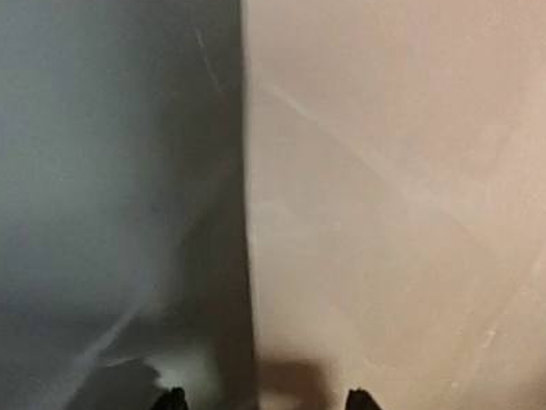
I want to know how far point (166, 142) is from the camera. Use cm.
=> Depth: 12cm.
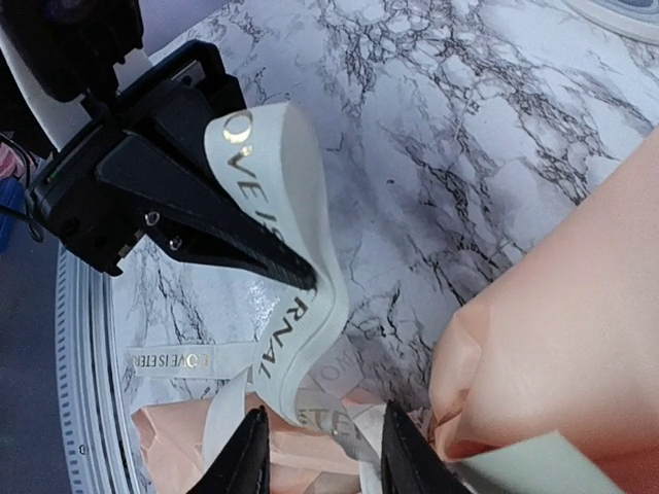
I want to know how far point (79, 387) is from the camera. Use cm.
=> Depth: 29cm.
